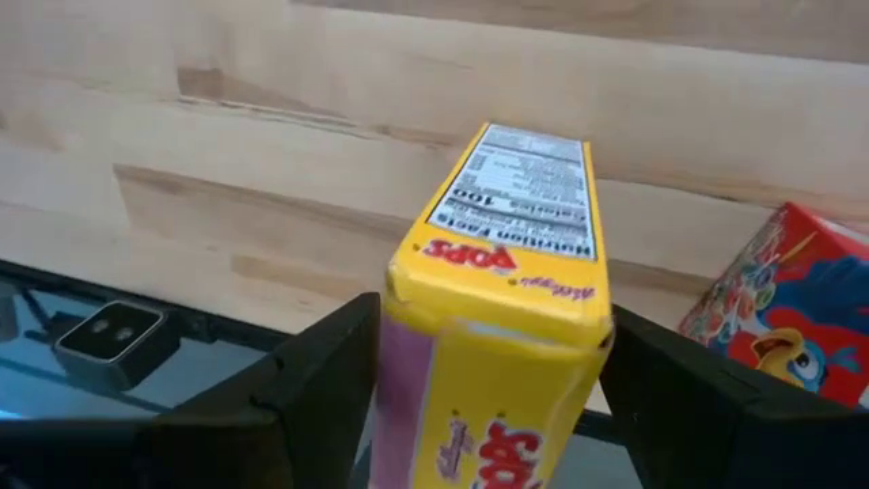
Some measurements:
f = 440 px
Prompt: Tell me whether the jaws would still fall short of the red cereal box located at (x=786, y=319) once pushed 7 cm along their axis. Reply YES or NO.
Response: NO

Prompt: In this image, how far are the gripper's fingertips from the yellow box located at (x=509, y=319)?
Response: ~35 mm

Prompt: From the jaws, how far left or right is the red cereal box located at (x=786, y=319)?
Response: right by 103 mm

